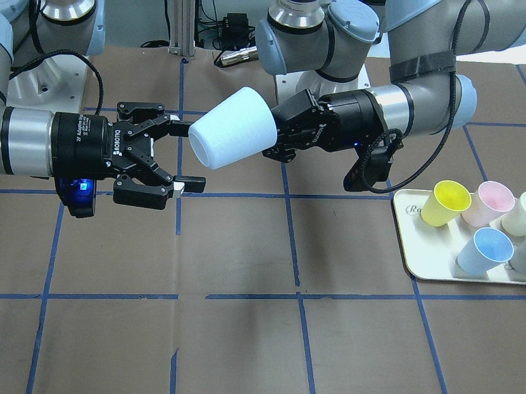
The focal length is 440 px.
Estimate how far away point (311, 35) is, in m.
0.899
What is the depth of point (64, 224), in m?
0.919
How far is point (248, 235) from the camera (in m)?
0.930
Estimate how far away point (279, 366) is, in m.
0.796
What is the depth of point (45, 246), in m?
0.899
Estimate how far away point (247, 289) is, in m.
0.864
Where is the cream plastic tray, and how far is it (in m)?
(430, 253), 0.918 m
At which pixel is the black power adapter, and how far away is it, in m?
(235, 33), 2.222 m
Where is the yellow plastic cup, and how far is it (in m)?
(444, 205), 0.901 m
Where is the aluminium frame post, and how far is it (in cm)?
(181, 12), 109.4 cm
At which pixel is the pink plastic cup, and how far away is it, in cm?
(492, 199), 94.3 cm
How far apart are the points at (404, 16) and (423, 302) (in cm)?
54.1
